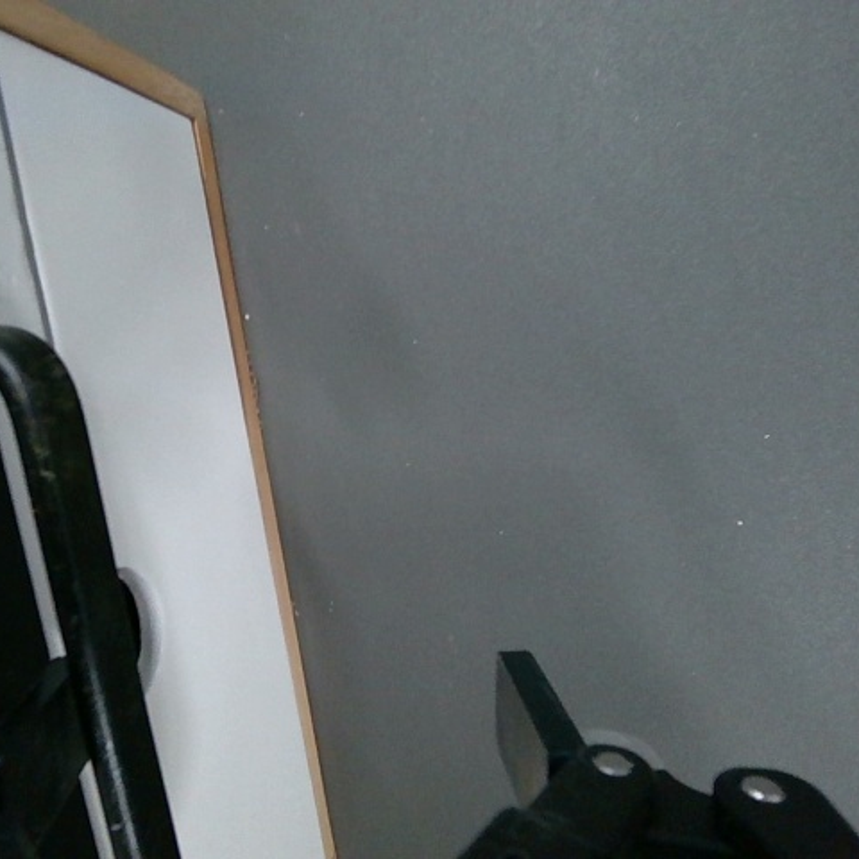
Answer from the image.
The handle at <56, 482> closer than 0.14 meters to the fingertips?
Answer: yes
